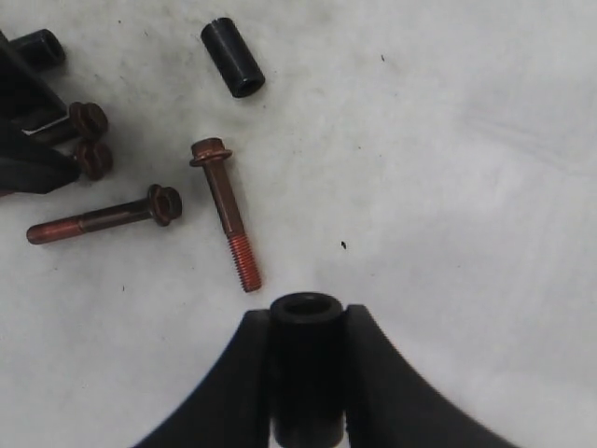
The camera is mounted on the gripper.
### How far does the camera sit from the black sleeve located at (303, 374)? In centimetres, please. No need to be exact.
10cm

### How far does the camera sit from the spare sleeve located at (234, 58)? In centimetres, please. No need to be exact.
21cm

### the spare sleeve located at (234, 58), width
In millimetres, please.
16mm

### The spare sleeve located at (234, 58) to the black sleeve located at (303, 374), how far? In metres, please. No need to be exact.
0.15m

